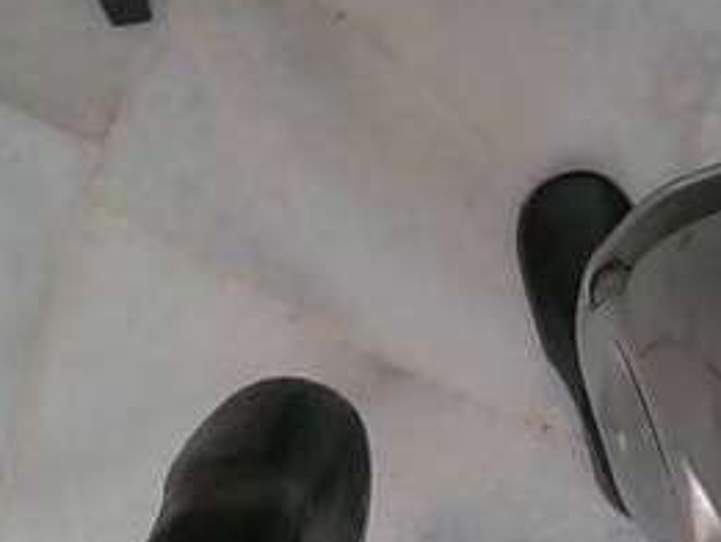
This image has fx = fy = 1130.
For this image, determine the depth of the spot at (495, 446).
60.3 centimetres
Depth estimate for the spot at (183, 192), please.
61.1 centimetres
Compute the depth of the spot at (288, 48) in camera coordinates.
59.7 centimetres
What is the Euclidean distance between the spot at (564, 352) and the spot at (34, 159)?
29.6 centimetres
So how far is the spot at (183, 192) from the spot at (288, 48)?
9.3 centimetres
